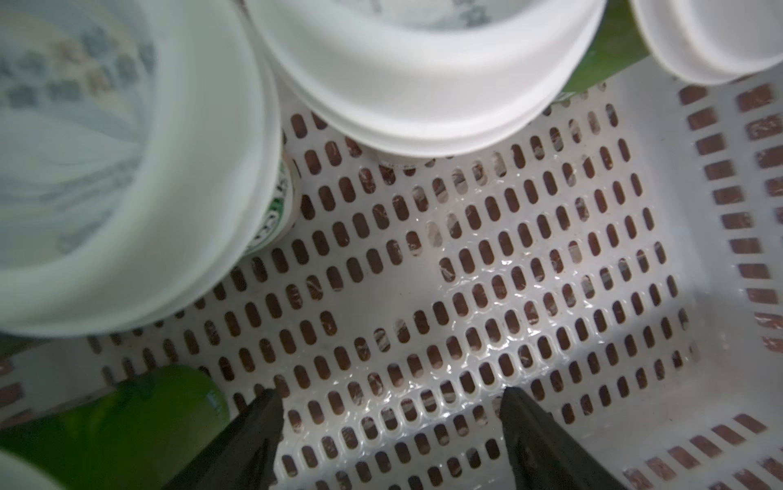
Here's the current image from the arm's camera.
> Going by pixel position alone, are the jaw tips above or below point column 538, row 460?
above
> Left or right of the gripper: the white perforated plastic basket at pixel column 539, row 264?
right
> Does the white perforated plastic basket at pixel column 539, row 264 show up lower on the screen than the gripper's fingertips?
no
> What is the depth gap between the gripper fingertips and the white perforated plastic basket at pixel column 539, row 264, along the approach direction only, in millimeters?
46 millimeters
